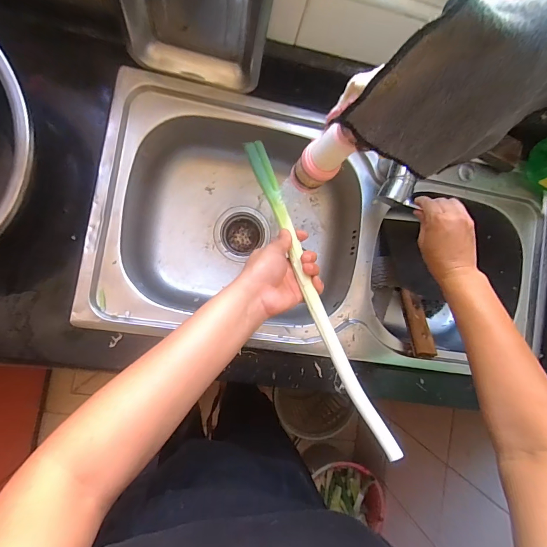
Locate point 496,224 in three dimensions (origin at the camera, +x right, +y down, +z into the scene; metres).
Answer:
(0.427, -0.093, 0.672)

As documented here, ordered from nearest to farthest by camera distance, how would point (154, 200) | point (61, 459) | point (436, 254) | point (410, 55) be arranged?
point (410, 55)
point (61, 459)
point (436, 254)
point (154, 200)

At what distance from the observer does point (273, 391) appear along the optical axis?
3.562 feet

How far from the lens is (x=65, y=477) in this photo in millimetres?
252

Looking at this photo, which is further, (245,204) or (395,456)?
(245,204)

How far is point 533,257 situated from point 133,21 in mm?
727

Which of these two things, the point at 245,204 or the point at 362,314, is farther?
the point at 245,204

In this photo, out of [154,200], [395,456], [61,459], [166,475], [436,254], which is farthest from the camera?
[154,200]

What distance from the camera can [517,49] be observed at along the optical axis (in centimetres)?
19.4

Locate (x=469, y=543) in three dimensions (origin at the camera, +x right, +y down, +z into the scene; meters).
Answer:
(0.436, 0.601, 0.792)

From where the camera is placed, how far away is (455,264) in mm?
448

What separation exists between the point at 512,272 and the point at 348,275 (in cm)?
31.8

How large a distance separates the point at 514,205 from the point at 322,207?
0.350 metres

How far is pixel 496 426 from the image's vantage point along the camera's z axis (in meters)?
0.366

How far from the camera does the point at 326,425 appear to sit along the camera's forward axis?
116.8 centimetres

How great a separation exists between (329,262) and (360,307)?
5.45 inches

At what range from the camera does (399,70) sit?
0.697ft

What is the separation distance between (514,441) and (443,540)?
0.709 meters

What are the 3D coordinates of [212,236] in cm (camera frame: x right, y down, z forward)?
(-11.8, -7.3, 69.6)

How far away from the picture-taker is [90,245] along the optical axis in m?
0.512

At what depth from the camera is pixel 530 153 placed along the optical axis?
626 millimetres

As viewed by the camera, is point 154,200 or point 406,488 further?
point 406,488

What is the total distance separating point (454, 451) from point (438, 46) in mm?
930
